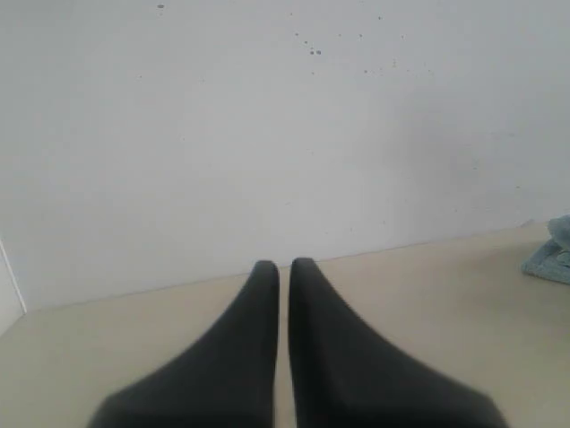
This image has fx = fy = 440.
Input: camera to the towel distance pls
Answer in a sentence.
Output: The camera is 58.9 cm from the towel.
